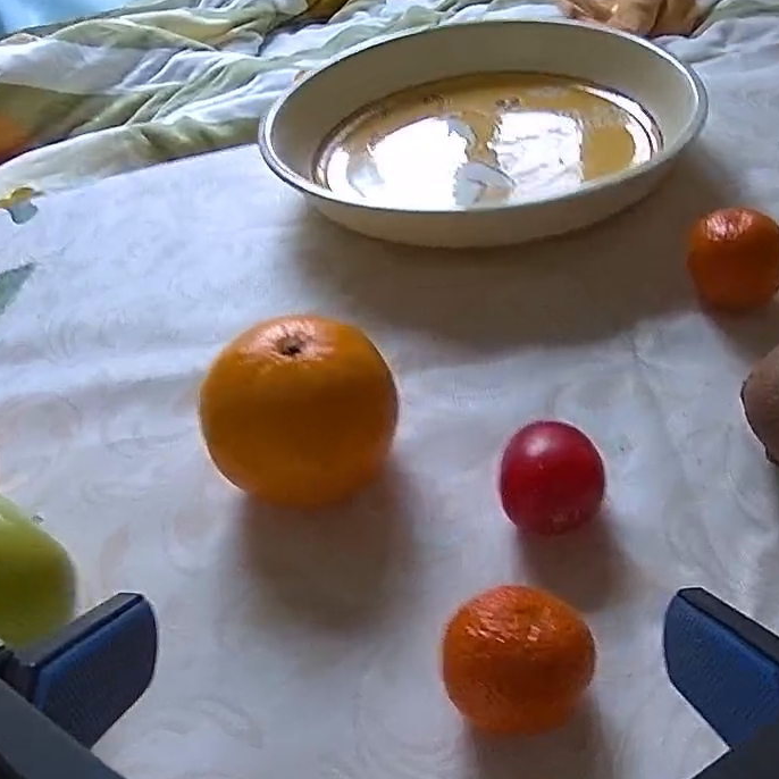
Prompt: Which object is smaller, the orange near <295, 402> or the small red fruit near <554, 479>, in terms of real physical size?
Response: The small red fruit.

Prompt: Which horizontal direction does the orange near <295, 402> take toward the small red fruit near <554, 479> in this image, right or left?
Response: Right.

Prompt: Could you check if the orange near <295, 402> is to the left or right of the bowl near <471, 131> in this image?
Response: Left.

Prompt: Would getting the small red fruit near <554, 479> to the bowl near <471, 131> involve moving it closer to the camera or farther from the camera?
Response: Farther.

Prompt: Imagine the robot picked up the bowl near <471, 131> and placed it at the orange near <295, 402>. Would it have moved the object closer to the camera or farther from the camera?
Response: Closer.

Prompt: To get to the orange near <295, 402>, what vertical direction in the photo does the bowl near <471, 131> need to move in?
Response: Down.

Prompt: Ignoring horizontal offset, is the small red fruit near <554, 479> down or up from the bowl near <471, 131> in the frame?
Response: Down.

